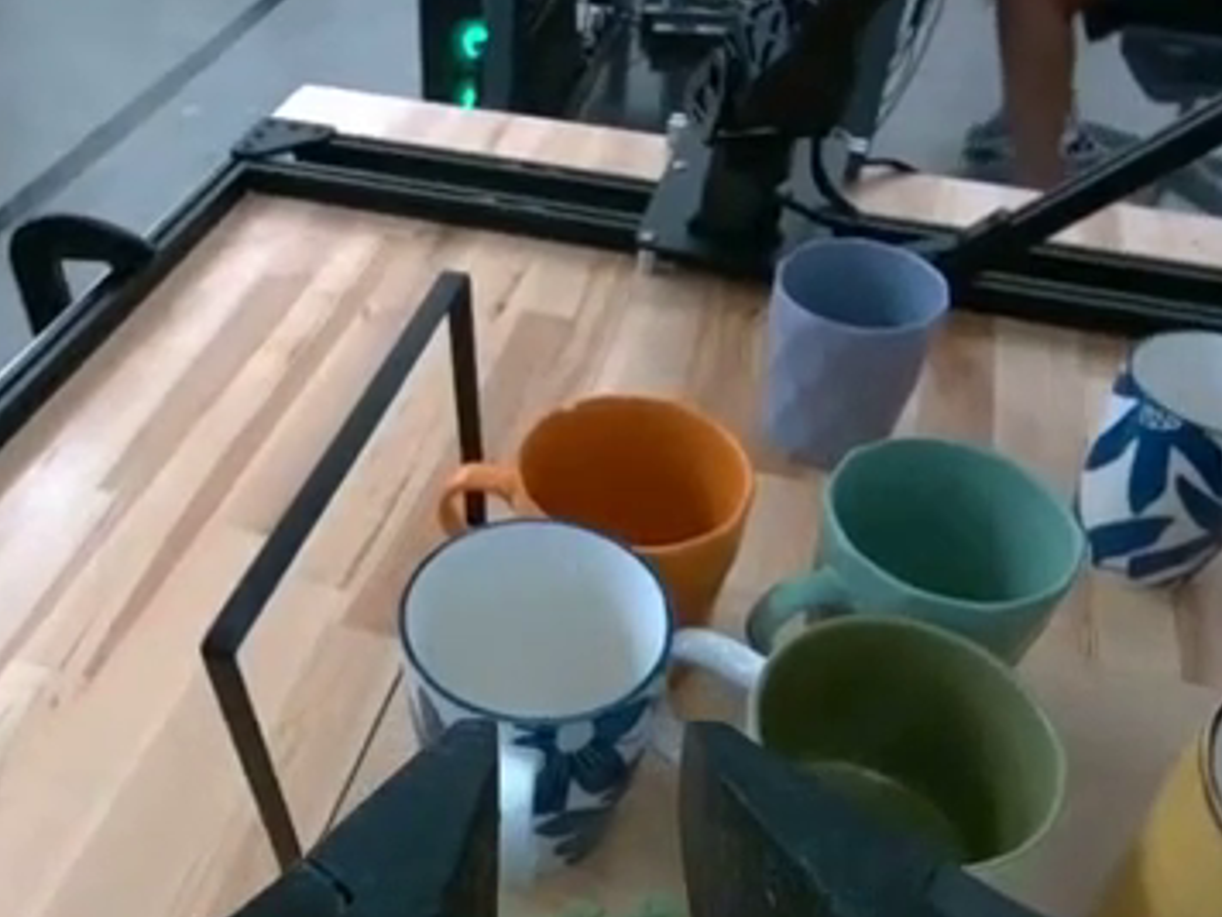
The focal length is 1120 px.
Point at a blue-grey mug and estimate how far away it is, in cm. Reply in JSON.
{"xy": [852, 341], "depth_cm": 55.3}
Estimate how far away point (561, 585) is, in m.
0.365
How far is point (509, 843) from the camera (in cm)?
31.3
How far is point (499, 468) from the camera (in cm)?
42.1
